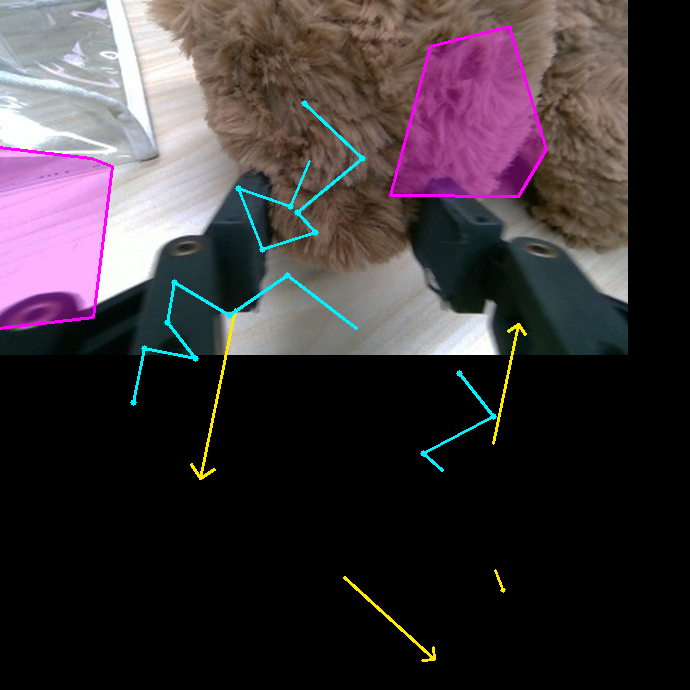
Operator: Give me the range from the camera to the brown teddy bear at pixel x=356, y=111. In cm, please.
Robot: 8.4 centimetres
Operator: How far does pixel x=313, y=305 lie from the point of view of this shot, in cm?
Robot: 13.8 centimetres
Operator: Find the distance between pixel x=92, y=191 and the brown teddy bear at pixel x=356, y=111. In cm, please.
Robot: 14.7 centimetres
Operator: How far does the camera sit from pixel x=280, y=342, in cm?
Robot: 12.8 centimetres
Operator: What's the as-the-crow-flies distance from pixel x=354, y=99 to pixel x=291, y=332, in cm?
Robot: 9.8 centimetres
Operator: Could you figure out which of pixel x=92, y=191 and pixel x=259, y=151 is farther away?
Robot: Pixel x=92, y=191
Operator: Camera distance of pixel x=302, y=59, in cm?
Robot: 8.2 centimetres
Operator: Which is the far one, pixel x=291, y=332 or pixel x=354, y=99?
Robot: Pixel x=291, y=332
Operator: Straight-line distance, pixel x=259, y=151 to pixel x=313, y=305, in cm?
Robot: 7.9 centimetres
